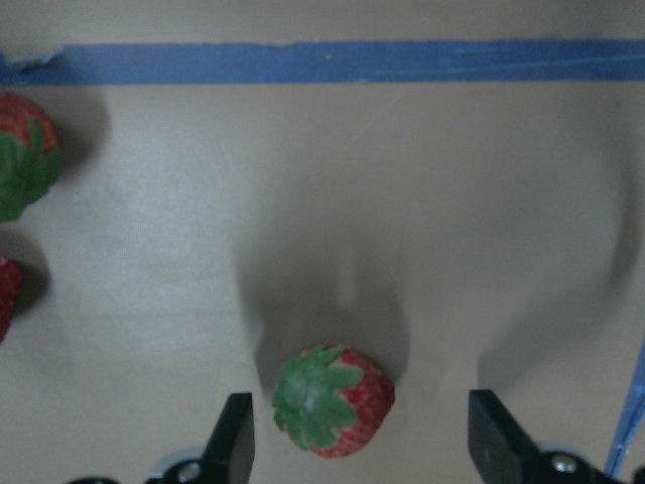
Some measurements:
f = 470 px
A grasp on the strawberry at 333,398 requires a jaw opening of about 3.1 cm.
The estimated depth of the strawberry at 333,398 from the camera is 12.5 cm.
